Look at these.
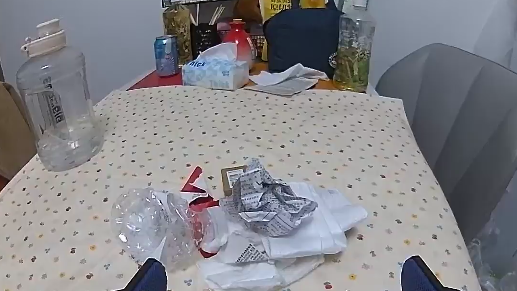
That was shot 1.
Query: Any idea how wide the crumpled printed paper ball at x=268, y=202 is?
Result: 64 millimetres.
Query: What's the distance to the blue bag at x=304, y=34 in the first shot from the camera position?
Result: 689 millimetres.
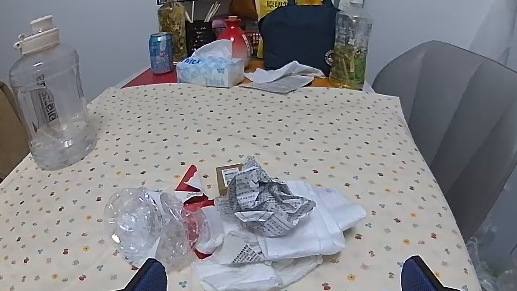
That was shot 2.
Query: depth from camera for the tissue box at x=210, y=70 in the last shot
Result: 603 millimetres.
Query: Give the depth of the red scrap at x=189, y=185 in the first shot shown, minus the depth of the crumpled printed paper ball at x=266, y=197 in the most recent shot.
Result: 109 millimetres.
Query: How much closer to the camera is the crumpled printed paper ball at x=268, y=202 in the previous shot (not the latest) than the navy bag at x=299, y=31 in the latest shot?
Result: 443 millimetres.
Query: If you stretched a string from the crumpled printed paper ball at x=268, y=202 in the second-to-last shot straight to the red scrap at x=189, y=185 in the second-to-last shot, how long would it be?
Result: 148 millimetres.
